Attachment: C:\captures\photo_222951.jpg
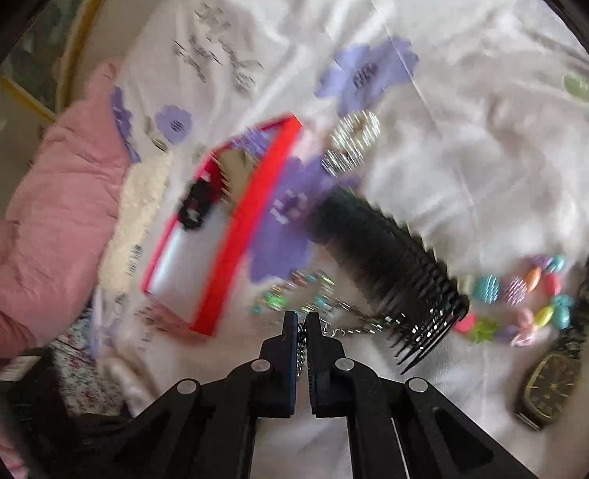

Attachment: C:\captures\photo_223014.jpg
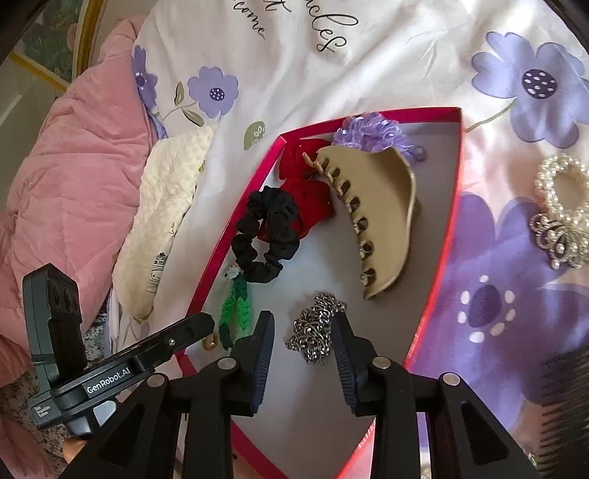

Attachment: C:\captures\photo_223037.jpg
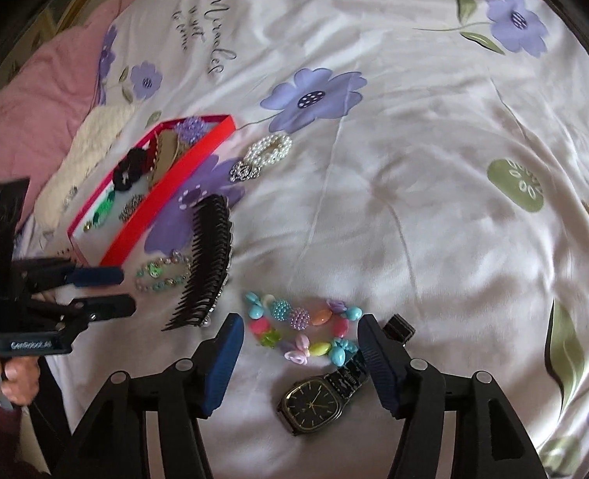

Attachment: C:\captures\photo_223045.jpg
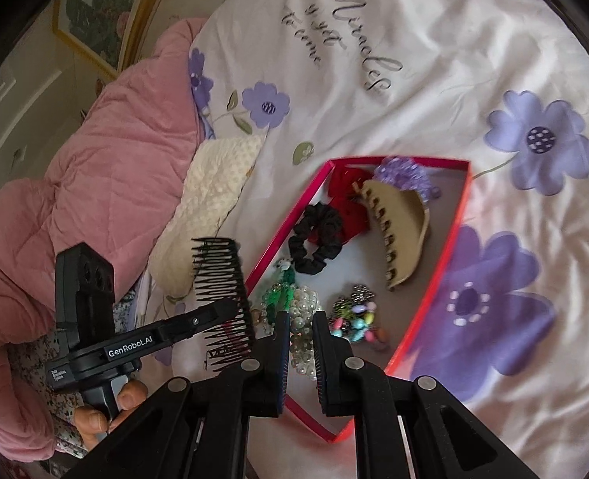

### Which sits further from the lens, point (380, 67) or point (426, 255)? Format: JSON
{"result": "point (380, 67)"}

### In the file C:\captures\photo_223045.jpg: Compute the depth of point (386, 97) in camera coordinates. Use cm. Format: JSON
{"result_cm": 31.7}

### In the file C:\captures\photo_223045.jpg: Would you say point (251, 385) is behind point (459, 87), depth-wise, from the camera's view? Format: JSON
{"result": false}

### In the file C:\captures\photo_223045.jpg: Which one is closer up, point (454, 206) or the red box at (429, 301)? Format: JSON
{"result": "red box at (429, 301)"}

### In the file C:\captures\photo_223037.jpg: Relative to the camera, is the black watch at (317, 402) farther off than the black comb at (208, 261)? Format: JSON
{"result": false}

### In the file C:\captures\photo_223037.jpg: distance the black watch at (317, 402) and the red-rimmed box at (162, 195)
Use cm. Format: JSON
{"result_cm": 27.3}

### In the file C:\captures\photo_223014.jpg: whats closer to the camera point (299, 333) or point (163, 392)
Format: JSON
{"result": "point (163, 392)"}

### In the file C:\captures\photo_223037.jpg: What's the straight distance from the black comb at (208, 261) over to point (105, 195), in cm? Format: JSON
{"result_cm": 33.4}

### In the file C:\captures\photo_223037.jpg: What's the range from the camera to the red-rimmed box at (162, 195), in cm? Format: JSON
{"result_cm": 26.0}

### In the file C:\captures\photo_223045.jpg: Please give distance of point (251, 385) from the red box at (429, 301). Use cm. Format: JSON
{"result_cm": 15.6}

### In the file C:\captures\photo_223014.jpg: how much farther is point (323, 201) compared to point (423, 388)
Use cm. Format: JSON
{"result_cm": 14.0}

